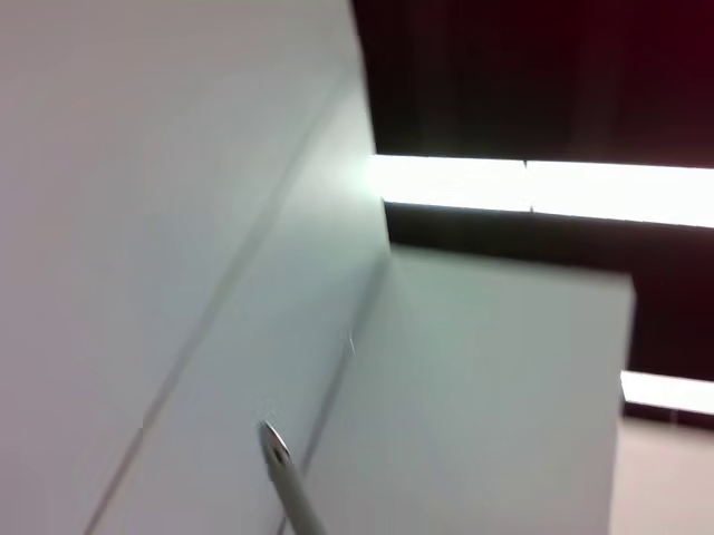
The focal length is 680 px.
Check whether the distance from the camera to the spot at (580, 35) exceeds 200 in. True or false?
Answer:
False
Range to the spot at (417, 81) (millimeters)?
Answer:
Estimated at 3052 mm.
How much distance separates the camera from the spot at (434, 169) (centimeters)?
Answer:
Looks like 305.5 cm.
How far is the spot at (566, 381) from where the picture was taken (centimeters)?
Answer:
I'd say 94.9 cm.
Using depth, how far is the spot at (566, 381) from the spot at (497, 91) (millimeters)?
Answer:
About 2229 mm apart.
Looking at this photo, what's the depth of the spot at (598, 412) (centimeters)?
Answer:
That's 91.3 cm.
